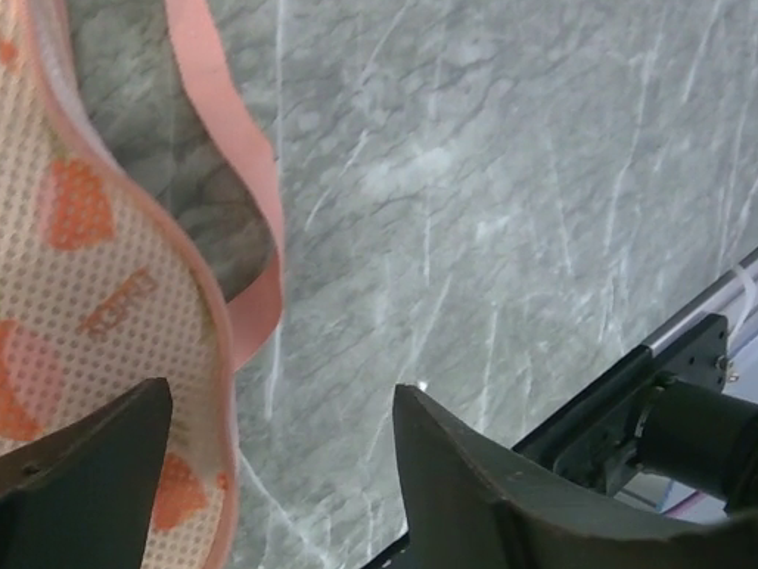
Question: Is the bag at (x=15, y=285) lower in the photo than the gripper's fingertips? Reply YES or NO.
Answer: NO.

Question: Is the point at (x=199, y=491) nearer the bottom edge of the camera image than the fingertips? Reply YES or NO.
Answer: YES.

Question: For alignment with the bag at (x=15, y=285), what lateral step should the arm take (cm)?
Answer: Left: 6.1 centimeters.

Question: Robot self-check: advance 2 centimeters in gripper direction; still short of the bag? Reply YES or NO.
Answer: NO.

